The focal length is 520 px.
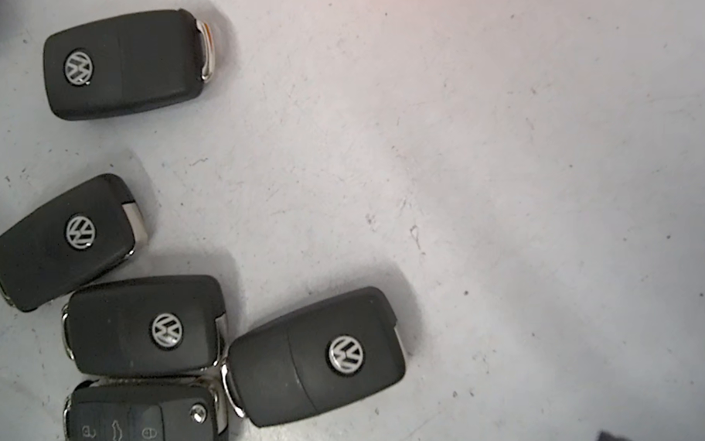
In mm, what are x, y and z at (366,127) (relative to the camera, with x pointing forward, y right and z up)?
(193, 5, 33)

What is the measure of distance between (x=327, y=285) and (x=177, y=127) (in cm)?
8.4

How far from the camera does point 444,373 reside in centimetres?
19.7

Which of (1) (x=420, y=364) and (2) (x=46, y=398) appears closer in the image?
(1) (x=420, y=364)

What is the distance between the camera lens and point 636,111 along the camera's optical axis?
0.18 metres

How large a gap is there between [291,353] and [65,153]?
0.411ft

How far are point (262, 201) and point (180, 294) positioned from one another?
0.04m

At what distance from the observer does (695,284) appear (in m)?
0.18

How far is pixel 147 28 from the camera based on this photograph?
188 mm

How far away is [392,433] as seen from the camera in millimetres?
202

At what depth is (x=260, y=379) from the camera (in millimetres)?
192

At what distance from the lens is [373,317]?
18.4cm

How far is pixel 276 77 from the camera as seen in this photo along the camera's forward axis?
0.20 meters

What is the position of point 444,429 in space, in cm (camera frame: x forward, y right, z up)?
(19.9, 3.3, -7.1)

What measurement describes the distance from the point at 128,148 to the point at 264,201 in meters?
0.06

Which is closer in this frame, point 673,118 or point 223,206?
point 673,118

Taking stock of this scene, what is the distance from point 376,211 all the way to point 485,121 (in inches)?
1.97

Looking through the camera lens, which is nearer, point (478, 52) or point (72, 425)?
point (478, 52)

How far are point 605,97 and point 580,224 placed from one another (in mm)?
41

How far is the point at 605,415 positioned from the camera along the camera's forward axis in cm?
18.9

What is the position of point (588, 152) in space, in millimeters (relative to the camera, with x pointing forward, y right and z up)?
(181, 81, 23)
